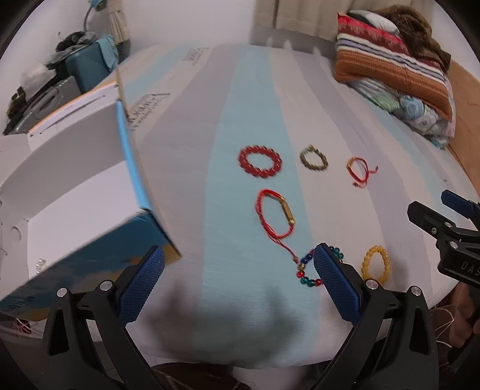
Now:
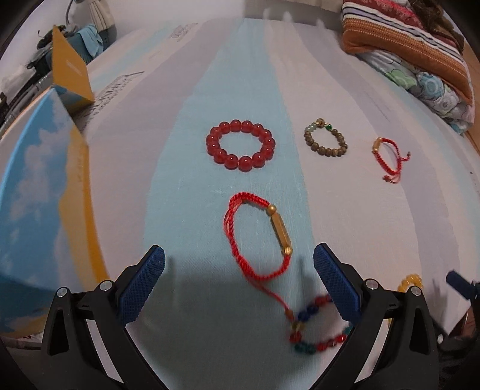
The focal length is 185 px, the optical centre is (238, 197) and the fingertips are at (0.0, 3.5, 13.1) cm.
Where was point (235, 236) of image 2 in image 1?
[262, 212]
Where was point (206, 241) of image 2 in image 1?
[245, 215]
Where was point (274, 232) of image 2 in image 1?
[283, 211]
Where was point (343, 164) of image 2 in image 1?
[324, 175]
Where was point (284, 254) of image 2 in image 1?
[290, 224]
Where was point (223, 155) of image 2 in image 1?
[250, 168]
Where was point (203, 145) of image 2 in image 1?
[236, 161]
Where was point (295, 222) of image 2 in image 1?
[295, 208]
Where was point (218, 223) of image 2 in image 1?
[251, 206]
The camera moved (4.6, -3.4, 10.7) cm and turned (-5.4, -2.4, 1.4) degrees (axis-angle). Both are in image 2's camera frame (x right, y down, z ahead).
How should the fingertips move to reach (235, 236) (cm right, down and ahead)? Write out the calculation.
In image 1: (262, 212)
Lens distortion: small
With the camera's turn undone = (262, 212) rotated by (5.4, 2.4, -1.4) degrees = (270, 194)
Shift in y = 194 − 236 = -42 px
Pixels from centre = 194 − 197 = -3 px
Depth = (focal length × move down − pixels from centre × move ahead) / shift = (185 × (-3.4) − (-3) × 10.7) / (-42) = (-629 − (-32.1)) / (-42) = -596.9 / (-42) = 14.2 cm
Right of the camera = (x − centre x) × depth / focal length = (235 − 238) × 14.2 / 185 = -0.2 cm
Down from the camera = (y − centre y) × depth / focal length = (236 − 197) × 14.2 / 185 = 3.0 cm
Offset = (right, down, depth) − fingertips = (-0.2, 3.0, 14.2) − (0.0, 3.5, 13.1) = (-0.2, -0.5, 1.1) cm
Between the fingers? maybe
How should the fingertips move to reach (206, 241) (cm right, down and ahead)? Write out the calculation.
In image 1: (245, 215)
Lens distortion: small
With the camera's turn undone = (245, 215) rotated by (5.4, 2.4, -1.4) degrees = (253, 197)
Shift in x = 253 − 206 = 47 px
Pixels from centre = 253 − 238 = 15 px
Depth = (focal length × move right − pixels from centre × move ahead) / shift = (185 × 4.6 − 15 × 10.7) / 47 = (851 − 160.5) / 47 = 690.5 / 47 = 14.7 cm
Right of the camera = (x − centre x) × depth / focal length = (206 − 238) × 14.7 / 185 = -2.5 cm
Down from the camera = (y − centre y) × depth / focal length = (241 − 197) × 14.7 / 185 = 3.5 cm
Offset = (right, down, depth) − fingertips = (-2.5, 3.5, 14.7) − (0.0, 3.5, 13.1) = (-2.5, 0.0, 1.6) cm
Between the fingers? no
